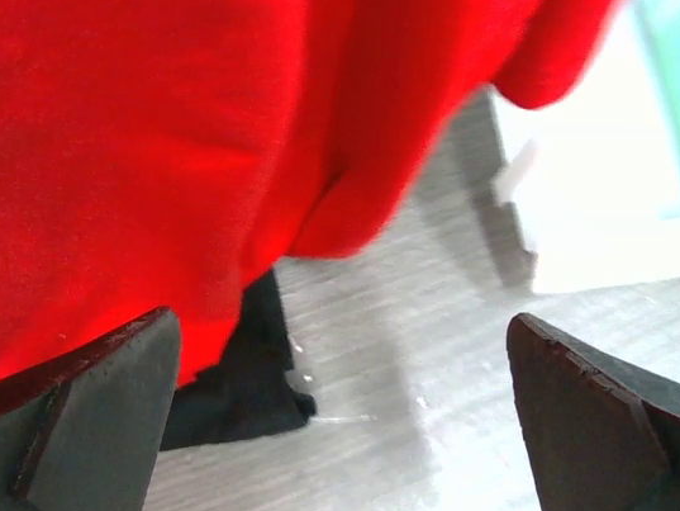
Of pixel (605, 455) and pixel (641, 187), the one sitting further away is pixel (641, 187).
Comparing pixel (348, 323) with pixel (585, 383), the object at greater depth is pixel (348, 323).
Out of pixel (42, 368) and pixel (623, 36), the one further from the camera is pixel (623, 36).
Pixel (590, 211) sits 277mm from the camera.
